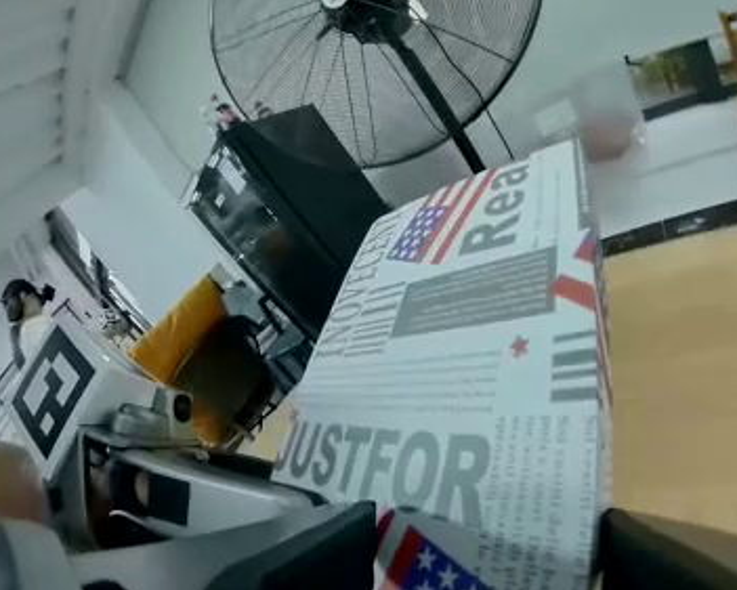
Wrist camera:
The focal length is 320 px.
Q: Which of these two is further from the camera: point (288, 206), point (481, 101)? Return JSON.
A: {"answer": "point (288, 206)"}
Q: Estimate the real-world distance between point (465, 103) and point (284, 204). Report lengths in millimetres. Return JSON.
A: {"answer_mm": 530}
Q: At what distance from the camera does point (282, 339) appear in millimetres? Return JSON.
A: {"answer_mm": 1540}
